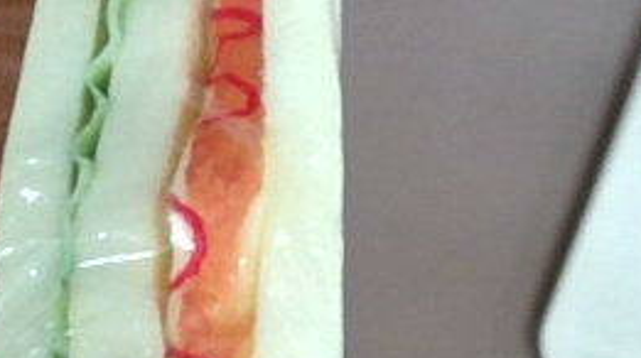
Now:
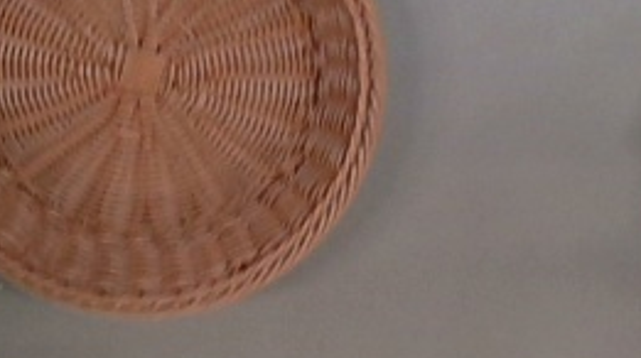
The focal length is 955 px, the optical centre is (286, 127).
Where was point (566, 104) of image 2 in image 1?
[432, 175]
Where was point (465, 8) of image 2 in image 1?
hidden
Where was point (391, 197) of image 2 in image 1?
hidden
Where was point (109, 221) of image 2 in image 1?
out of view
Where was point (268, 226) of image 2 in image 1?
out of view
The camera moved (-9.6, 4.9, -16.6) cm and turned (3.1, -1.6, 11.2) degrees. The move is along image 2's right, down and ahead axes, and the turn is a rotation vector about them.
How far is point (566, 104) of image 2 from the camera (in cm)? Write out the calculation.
In image 1: (432, 175)
Lens distortion: small
Corrected for the turn = (432, 175) rotated by (-3.1, 1.6, -11.2) degrees = (471, 195)
Disparity in x = 471 − 566 = -95 px
Pixels from centre = 471 − 286 = 185 px
Depth = (focal length × move right − pixels from centre × move ahead) / disparity = (955 × (-9.6) − 185 × (-16.6)) / (-95) = (-9168 − (-3071)) / (-95) = -6097 / (-95) = 64.2 cm
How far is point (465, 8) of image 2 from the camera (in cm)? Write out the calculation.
In image 1: hidden, so can't triangulate
Depth by eye ≈ 62.1 cm
